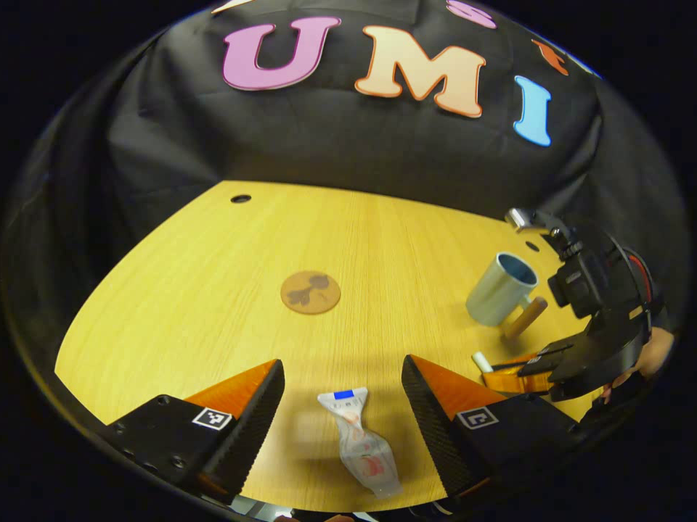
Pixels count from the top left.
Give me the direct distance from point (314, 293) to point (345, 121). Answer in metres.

0.496 m

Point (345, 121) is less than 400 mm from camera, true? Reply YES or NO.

NO

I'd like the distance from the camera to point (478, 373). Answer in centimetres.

Looks like 24.0 cm.

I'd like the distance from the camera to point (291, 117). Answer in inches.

The depth is 18.9 in.

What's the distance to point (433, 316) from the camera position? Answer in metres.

The depth is 0.319 m.

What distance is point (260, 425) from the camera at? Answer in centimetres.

7.8 cm or so.

